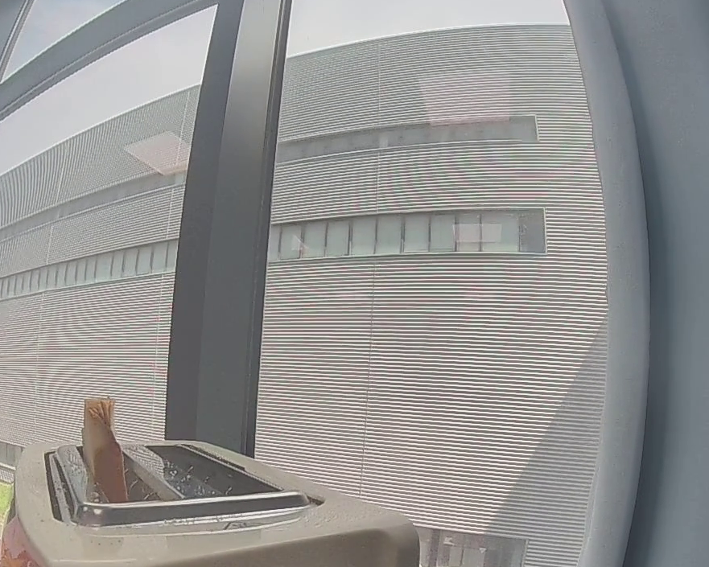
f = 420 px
The photo places pixel x=63, y=100 at a depth of 110.9 centimetres.
In this image, pixel x=19, y=293 is behind pixel x=176, y=369 by roughly 36.4 centimetres.
Looking at pixel x=327, y=385 and pixel x=671, y=482, the one further back is pixel x=327, y=385.
Along the camera's viewing axis, pixel x=446, y=518 is 50.9 centimetres out.
From the look of it, pixel x=338, y=228 is 67.4 centimetres from the camera.
The 3D distance between pixel x=327, y=385 and pixel x=19, y=293 comes to 95.6 centimetres.
Going straight from pixel x=176, y=369 to pixel x=446, y=518 covers 45.7 centimetres.
